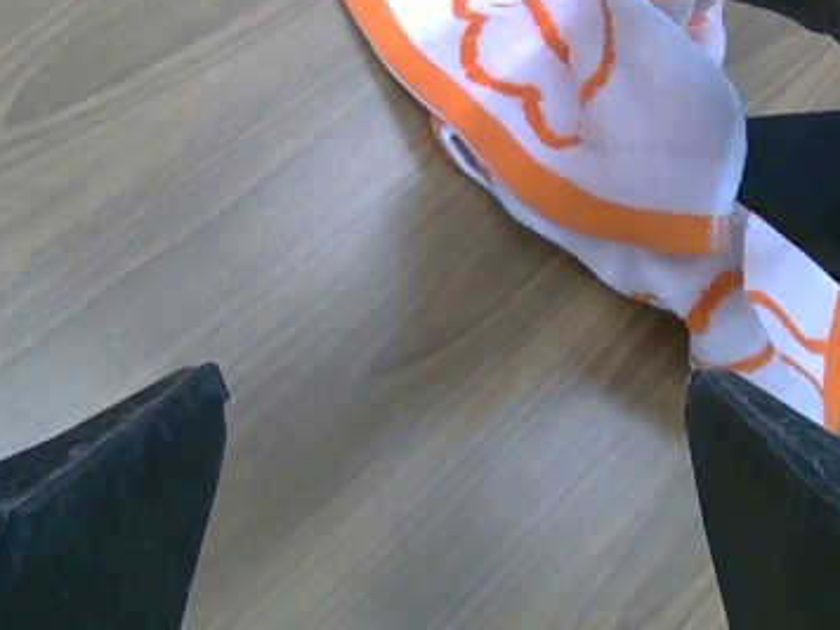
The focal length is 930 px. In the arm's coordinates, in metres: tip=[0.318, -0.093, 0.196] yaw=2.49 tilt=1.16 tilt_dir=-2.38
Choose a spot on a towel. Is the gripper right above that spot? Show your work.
Towel: at (569, 81)
Spot straight below the gripper: (302, 456)
Gap right in the image ≈ 0.087 m
Gap up in the image ≈ 0.135 m
Image right, in the arm's axes = (cos(yaw), sin(yaw)) = (cos(2.49), sin(2.49)) = (-0.795, 0.606)
Image up, in the arm's axes = (-sin(yaw), cos(yaw)) = (-0.606, -0.795)
Move = gap right × image right + gap up × image up = 0.087 × (-0.795, 0.606) + 0.135 × (-0.606, -0.795) = (-0.151, -0.055) m
New position = tip + move = (0.318, -0.093) + (-0.151, -0.055) = (0.167, -0.148) m
Length of the move = √((-0.151)² + (-0.055)²) = 0.161 m
Lined up (within 0.02 m)? 0.161 ≥ 0.02, so no
